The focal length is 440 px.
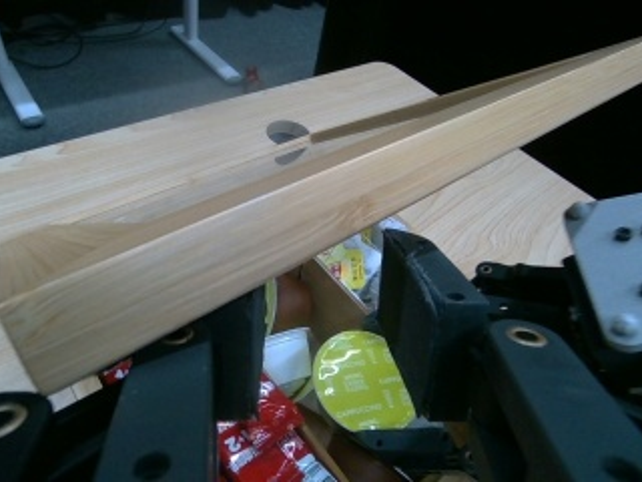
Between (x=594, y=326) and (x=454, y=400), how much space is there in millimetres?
97

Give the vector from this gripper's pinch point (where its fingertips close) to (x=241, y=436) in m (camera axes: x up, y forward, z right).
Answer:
(-0.079, 0.075, -0.035)

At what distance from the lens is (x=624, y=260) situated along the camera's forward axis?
0.139 metres

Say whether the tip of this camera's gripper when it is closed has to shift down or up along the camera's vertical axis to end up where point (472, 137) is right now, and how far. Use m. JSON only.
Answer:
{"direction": "up", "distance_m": 0.028}

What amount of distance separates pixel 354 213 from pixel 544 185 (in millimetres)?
510

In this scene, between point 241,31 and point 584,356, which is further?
point 241,31

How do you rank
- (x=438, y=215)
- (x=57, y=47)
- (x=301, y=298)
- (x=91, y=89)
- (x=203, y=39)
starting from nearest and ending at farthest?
(x=301, y=298) < (x=438, y=215) < (x=91, y=89) < (x=57, y=47) < (x=203, y=39)

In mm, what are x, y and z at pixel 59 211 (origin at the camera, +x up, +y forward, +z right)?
(24, 337, -216)

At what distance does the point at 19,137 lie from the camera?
1348mm

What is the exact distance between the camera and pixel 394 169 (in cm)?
8.4

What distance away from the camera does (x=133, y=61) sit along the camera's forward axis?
5.977ft

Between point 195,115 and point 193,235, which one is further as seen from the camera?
point 195,115

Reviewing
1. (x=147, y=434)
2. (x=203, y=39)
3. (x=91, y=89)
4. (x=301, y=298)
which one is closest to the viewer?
(x=147, y=434)

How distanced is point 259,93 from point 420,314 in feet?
1.639

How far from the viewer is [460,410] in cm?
8.0

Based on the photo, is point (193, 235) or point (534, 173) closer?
point (193, 235)

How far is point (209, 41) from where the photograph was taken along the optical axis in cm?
212.8

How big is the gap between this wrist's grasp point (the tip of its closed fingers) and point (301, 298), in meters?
0.162

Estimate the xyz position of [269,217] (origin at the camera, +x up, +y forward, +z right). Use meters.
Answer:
(0.004, 0.071, -0.008)

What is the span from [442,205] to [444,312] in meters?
0.398

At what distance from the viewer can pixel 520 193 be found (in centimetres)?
50.1

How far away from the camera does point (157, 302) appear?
0.203ft

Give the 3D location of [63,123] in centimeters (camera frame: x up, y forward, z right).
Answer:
(41.5, 144.3, -90.9)

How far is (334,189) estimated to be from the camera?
0.252ft

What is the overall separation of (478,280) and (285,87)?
0.410m

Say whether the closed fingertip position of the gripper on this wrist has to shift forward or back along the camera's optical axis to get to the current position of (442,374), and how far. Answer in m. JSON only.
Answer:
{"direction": "back", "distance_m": 0.035}
